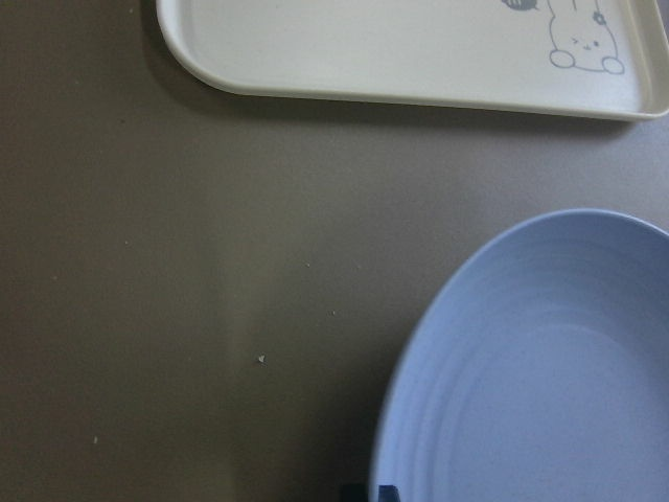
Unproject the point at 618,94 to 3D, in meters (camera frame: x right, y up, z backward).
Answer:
(0.174, 0.098, -0.297)

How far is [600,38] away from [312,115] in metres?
0.206

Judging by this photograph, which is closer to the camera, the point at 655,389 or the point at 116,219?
the point at 116,219

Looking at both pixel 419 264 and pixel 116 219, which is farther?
pixel 419 264

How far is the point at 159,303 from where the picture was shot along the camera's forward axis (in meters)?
0.187

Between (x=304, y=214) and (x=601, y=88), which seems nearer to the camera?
(x=304, y=214)

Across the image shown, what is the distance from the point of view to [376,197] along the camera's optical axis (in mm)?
228

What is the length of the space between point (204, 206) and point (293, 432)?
0.098m

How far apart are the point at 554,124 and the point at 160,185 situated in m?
0.216

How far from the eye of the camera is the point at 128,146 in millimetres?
196

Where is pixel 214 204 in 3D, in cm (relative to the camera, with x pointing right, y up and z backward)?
(-5.0, 2.1, -20.3)

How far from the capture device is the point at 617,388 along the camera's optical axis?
22.2 centimetres

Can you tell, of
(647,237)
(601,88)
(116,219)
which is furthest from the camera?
(601,88)

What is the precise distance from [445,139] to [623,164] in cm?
12.1

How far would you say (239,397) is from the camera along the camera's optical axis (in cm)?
18.9

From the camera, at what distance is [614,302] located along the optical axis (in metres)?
0.219

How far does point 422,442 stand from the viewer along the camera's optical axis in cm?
18.1

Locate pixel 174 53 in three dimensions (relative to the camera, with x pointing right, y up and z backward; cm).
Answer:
(-6.9, 8.5, -20.7)

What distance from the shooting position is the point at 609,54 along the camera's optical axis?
303 millimetres

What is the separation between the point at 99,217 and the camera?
0.613ft

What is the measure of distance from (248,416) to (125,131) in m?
0.124

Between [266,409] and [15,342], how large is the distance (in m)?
0.093

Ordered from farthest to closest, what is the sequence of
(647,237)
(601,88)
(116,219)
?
(601,88)
(647,237)
(116,219)
